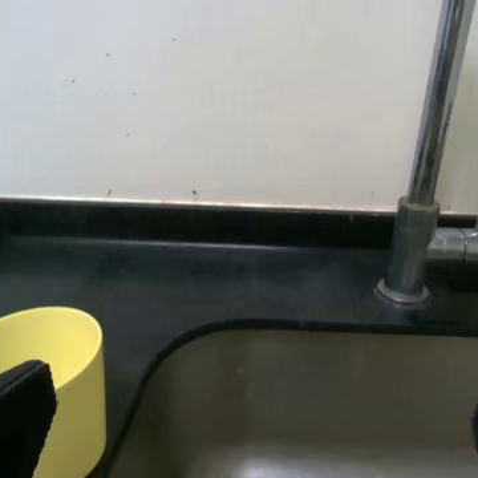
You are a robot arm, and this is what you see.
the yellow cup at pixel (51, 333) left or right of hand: Left
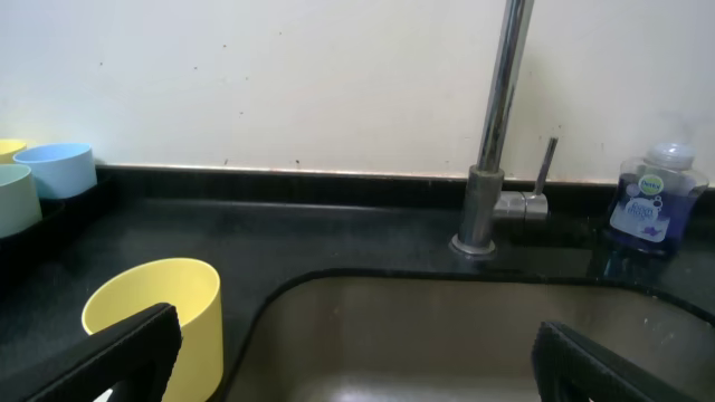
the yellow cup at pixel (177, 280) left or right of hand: Left
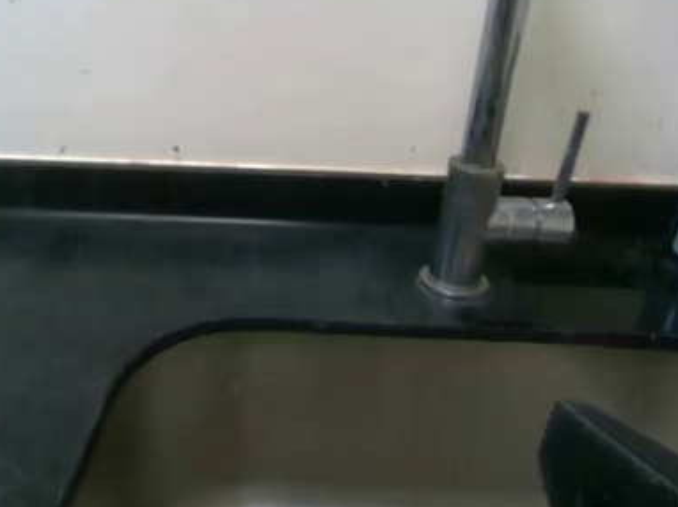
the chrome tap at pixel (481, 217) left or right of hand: Right
